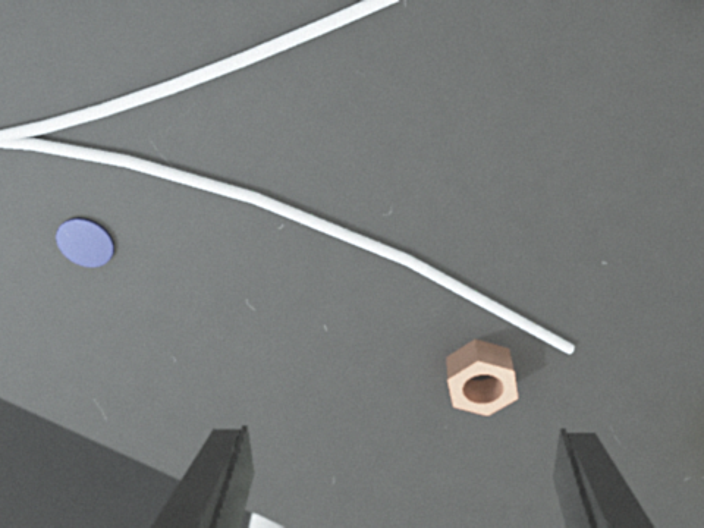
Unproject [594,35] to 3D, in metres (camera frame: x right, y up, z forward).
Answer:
(0.073, 0.069, 0.193)

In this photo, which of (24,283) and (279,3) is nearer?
(279,3)

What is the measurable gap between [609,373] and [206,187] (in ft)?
0.58

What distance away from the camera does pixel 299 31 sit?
19.7 cm

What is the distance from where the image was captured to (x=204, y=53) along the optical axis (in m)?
0.21

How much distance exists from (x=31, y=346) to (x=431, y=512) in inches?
7.82

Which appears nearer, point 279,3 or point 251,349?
point 279,3

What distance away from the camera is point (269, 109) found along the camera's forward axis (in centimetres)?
21.4

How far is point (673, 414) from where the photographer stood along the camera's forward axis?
0.28 metres

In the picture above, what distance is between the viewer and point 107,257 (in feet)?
0.81

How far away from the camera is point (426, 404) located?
281 millimetres

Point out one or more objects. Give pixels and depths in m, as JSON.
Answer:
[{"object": "nut", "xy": [484, 389], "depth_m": 0.267}, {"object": "coin", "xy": [85, 242], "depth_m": 0.246}]

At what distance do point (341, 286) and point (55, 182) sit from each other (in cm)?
10.8

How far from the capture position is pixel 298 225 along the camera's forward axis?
23.7cm

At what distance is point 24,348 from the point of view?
0.917ft

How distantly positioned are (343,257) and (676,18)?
0.13 m

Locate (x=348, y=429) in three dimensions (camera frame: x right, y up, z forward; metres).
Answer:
(-0.002, -0.074, 0.293)
